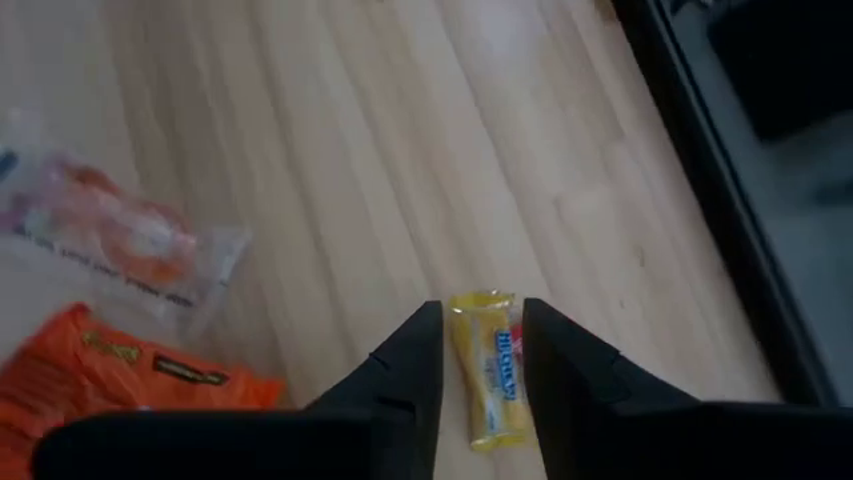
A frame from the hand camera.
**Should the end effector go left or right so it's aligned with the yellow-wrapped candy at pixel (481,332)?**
Right

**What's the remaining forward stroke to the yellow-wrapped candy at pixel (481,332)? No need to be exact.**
6 cm

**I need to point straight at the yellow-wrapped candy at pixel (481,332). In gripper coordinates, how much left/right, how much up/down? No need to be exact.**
Right by 1 cm, down by 4 cm

